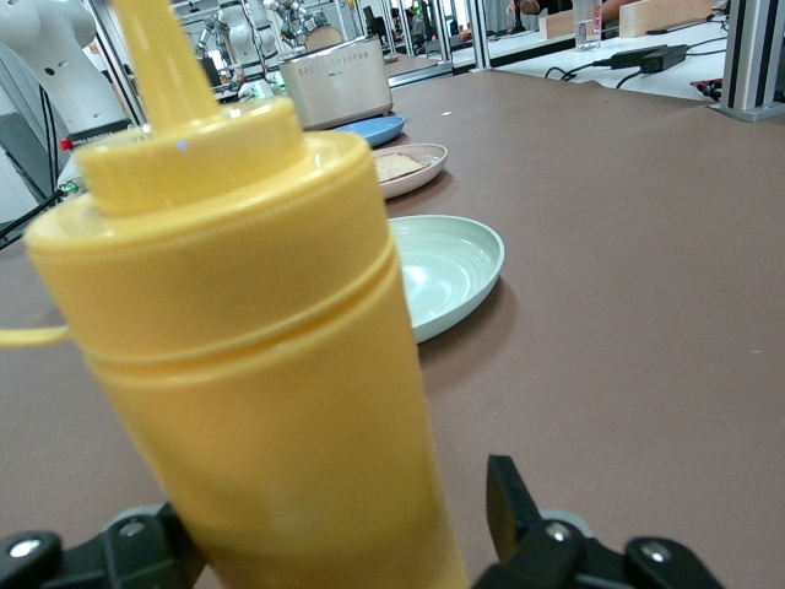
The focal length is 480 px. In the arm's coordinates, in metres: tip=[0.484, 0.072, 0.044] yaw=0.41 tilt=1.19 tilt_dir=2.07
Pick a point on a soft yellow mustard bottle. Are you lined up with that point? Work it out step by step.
Soft yellow mustard bottle: at (222, 275)
Going straight down, the gripper lands at: (399, 558)
Gap right in the picture ≈ 0.009 m, after correcting for the viewing angle (in raw pixels, the point is left of the landing spot)
Gap up in the picture ≈ -0.052 m, after correcting for the viewing angle (in raw pixels, the point is above the landing spot)
Picture right, in the arm's axes = (cos(yaw), sin(yaw)) = (cos(0.41), sin(0.41)) = (0.917, 0.399)
Picture up, in the arm's axes = (-sin(yaw), cos(yaw)) = (-0.399, 0.917)
Move = gap right × picture right + gap up × picture up = 0.009 × (0.917, 0.399) + (-0.052) × (-0.399, 0.917) = (0.029, -0.044) m
New position = tip + move = (0.484, 0.072) + (0.029, -0.044) = (0.513, 0.028) m
Distance to move = √(0.029² + (-0.044)²) = 0.053 m
Lined up (within 0.02 m)? 0.053 ≥ 0.02, so no
